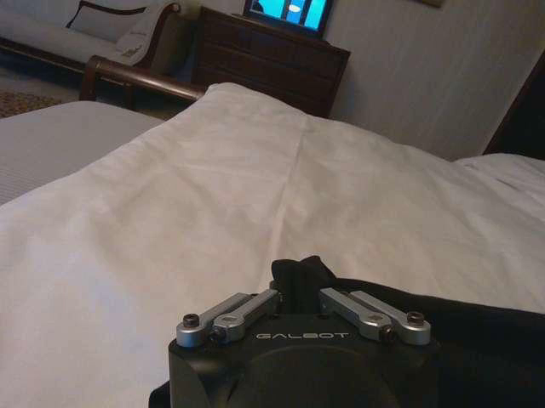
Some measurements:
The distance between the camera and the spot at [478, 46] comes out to 2.78 m.
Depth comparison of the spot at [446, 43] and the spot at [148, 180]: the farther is the spot at [446, 43].
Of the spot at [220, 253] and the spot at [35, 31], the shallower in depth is the spot at [220, 253].
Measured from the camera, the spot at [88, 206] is 0.37 m away.
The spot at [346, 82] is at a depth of 2.99 m.
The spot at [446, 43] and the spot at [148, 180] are 3.15 m apart.
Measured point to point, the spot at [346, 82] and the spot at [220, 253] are 2.98 m apart.
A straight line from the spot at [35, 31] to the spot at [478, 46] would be 3.46 m long.
